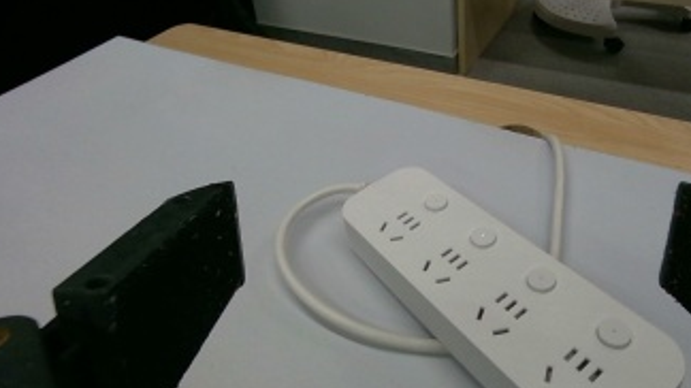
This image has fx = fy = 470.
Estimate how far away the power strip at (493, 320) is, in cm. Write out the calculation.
True size ~ 7.4 cm
Edge pixels: (463, 365), (542, 249)
Apparent size = sqrt((542 - 463)**2 + (365 - 249)**2) = 140 px
Depth = focal length * true size / apparent size = 470 * 7.4 / 140 = 24.8 cm
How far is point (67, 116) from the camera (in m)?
0.491
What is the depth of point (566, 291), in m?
0.231
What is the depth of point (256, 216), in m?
0.349
